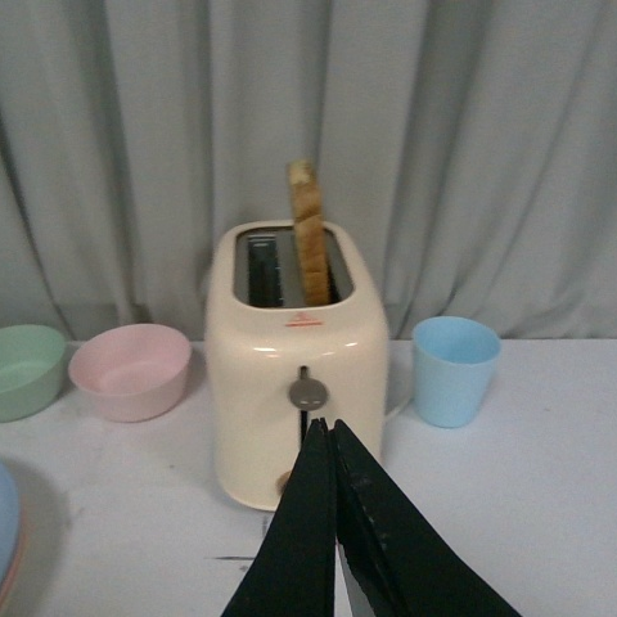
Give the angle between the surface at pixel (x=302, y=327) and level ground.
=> 2°.
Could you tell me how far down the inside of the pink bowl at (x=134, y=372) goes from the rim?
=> 4.3cm.
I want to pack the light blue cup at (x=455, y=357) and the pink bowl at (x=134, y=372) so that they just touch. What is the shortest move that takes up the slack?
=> 21.0cm.
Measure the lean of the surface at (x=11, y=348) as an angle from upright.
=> 22°.
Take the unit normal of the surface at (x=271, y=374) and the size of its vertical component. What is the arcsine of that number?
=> 14°.
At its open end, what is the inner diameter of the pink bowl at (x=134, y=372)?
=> 11.1cm.
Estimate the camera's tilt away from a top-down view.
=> 59°.
